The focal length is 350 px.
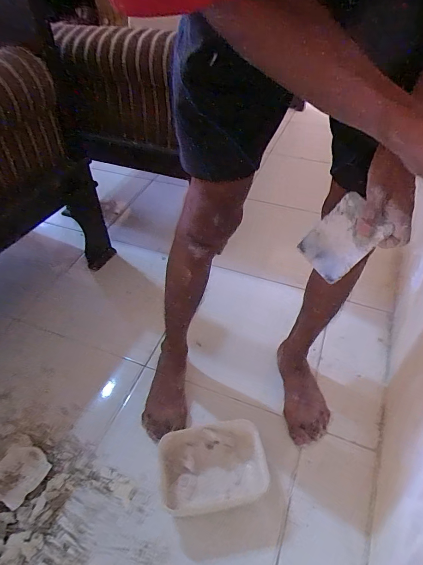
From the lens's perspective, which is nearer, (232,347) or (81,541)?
(81,541)

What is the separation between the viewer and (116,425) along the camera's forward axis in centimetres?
77.0

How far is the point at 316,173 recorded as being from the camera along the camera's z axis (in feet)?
4.04

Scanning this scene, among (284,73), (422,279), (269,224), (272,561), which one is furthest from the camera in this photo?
(269,224)

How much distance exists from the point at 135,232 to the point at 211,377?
756 millimetres

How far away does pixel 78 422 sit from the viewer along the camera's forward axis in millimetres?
761

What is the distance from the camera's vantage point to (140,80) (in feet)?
2.79

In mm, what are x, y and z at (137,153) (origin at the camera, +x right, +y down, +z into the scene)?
(-209, -366, 995)

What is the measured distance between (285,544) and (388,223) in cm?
58.0

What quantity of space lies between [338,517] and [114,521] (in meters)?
0.42

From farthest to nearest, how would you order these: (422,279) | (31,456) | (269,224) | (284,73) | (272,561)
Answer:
(269,224), (422,279), (31,456), (272,561), (284,73)

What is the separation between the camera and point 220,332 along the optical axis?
2.920 ft

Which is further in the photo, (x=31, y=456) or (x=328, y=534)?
(x=31, y=456)

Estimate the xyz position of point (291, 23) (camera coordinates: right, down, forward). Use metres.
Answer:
(0.071, -0.230, 0.312)

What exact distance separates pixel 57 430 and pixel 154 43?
928 mm

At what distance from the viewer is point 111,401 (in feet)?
2.68

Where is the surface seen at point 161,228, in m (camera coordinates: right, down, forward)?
(-0.221, -0.239, 1.546)

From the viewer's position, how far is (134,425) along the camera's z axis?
781mm

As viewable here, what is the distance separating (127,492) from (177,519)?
0.357 ft

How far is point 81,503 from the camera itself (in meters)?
0.67

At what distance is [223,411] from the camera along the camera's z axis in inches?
32.53

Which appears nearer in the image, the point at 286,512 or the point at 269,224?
the point at 286,512

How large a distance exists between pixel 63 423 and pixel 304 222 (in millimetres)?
957
